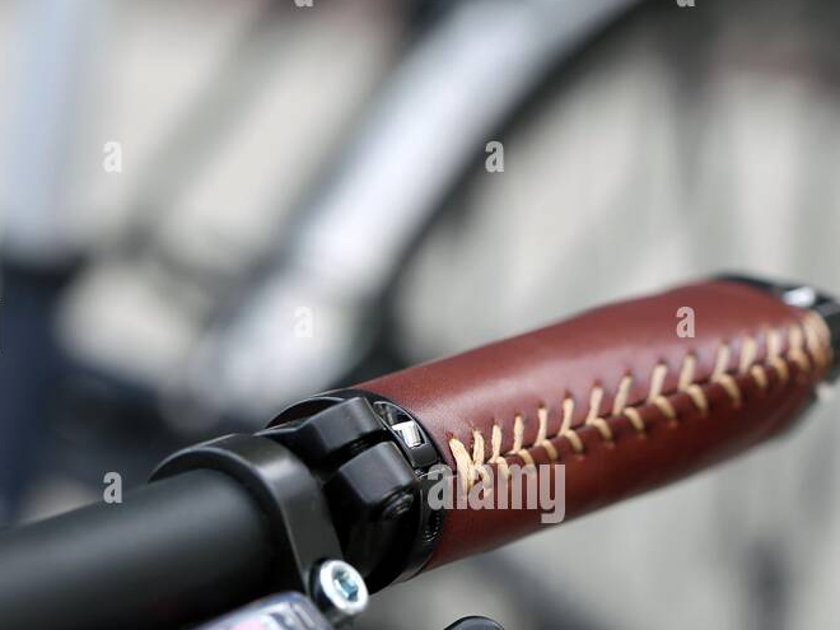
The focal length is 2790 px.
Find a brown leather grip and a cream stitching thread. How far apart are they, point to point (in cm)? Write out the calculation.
Brown leather grip: at (612, 402), depth ≈ 60.8 cm
Cream stitching thread: at (778, 359), depth ≈ 63.5 cm
Difference across the image ≈ 4.0 cm
Depth difference = 63.5 − 60.8 = 2.7 cm
Straight-line distance = √(difference across the image² + depth difference²) = √(4.0² + 2.7²) = 4.8 cm
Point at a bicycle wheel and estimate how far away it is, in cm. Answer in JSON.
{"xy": [755, 539], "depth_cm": 157.2}
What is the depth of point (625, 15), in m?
1.218
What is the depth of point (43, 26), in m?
1.062
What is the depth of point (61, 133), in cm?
108.0
